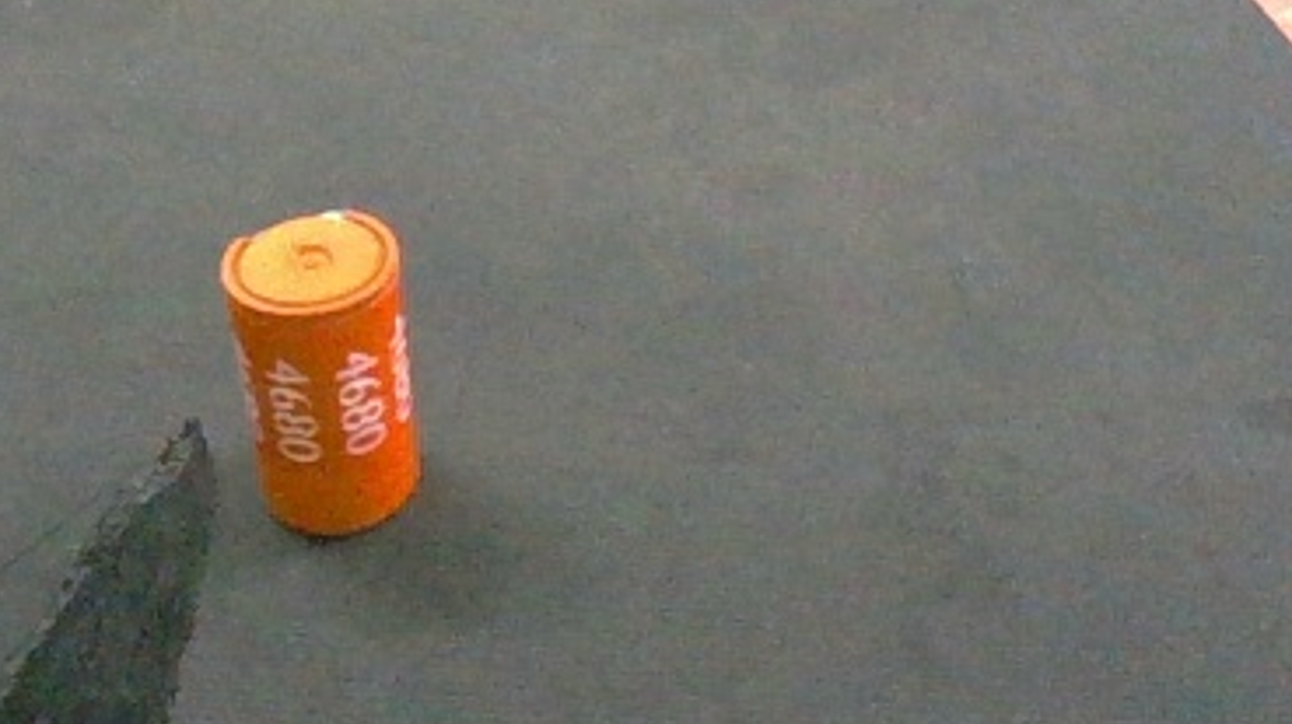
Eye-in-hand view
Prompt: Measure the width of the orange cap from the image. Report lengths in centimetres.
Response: 4.2

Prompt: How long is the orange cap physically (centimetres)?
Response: 8.8

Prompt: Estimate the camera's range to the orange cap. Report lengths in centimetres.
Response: 35.0

